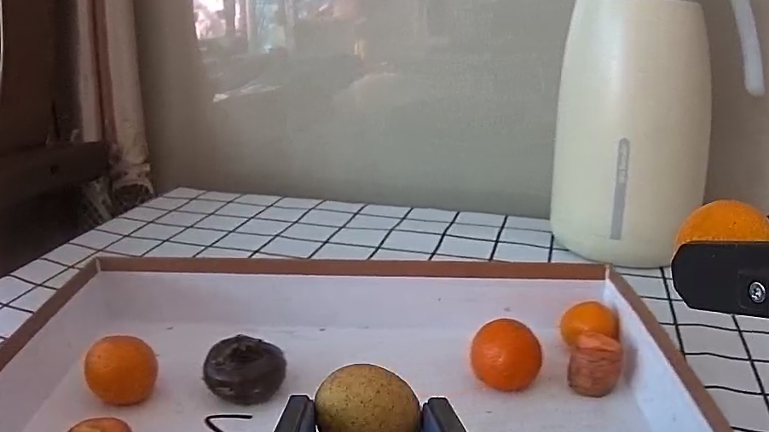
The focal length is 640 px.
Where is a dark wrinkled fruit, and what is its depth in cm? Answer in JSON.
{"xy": [244, 369], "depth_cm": 31.9}
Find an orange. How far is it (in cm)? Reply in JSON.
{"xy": [505, 349], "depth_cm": 32.6}
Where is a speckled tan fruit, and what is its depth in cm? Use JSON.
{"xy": [367, 407], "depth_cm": 14.3}
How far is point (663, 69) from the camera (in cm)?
43.8
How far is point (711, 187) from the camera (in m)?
0.578
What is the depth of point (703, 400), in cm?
25.1
